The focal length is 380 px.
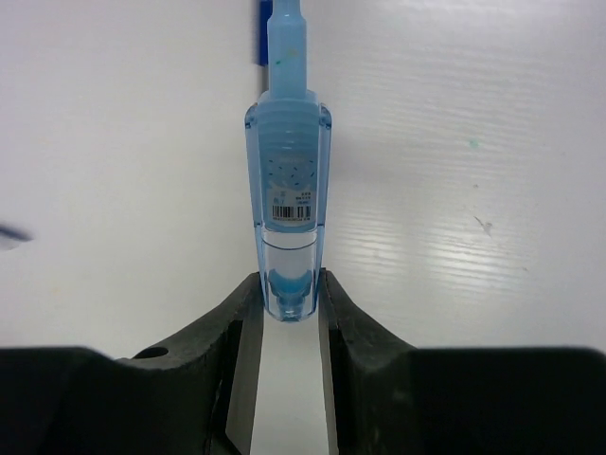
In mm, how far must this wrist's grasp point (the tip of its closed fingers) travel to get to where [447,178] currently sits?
104

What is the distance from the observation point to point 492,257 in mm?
207

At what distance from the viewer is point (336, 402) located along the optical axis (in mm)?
68

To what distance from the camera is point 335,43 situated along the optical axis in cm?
18.5

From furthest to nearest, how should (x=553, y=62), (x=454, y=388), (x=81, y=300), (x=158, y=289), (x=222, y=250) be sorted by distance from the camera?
(x=81, y=300), (x=158, y=289), (x=222, y=250), (x=553, y=62), (x=454, y=388)

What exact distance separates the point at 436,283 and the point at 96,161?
0.23 metres

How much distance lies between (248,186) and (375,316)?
0.372ft

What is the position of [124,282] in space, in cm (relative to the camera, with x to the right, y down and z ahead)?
(-13.3, 3.8, 27.5)

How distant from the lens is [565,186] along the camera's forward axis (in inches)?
7.28

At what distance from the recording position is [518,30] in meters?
0.17

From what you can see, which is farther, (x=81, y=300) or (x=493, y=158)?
(x=81, y=300)

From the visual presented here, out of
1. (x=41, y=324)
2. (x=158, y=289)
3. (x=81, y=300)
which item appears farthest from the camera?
(x=41, y=324)

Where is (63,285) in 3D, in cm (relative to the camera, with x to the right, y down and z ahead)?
(-18.9, 4.4, 29.1)

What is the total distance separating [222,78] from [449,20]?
0.12 m

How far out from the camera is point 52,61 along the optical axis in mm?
223

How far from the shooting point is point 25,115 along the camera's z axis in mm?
241

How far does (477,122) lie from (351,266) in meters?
0.10

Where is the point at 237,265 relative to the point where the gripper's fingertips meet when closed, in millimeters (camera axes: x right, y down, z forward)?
(-39, 4, 98)

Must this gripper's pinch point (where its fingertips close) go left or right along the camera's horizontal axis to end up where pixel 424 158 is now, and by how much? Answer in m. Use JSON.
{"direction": "right", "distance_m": 0.068}

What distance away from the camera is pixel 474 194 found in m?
0.20

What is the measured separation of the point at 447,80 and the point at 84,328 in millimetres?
318

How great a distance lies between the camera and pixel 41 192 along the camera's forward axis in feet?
0.86

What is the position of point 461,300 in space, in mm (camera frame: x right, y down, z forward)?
(93, 42, 220)

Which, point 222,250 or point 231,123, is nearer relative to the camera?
point 231,123

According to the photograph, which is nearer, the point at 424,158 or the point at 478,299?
the point at 424,158

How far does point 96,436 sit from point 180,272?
23.3 centimetres

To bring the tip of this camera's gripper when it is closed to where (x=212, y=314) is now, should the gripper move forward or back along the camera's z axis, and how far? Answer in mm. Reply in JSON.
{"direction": "back", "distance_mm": 49}
